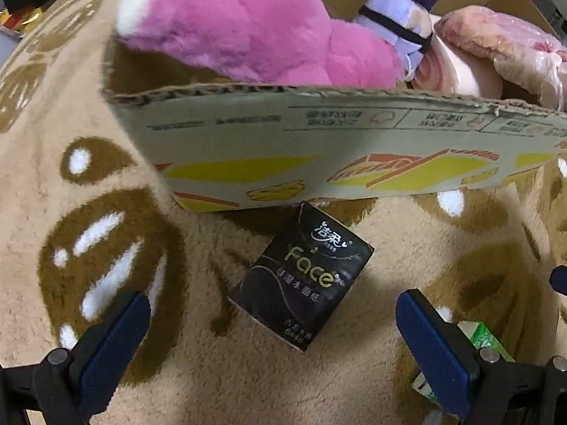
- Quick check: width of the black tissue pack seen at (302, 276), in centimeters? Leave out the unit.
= 4.6
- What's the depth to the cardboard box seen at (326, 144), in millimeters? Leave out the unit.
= 96
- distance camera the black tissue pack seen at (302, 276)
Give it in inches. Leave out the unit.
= 5.6
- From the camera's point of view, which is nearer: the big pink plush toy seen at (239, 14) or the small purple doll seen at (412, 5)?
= big pink plush toy
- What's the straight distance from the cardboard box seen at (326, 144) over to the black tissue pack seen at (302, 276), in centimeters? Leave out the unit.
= 7.1
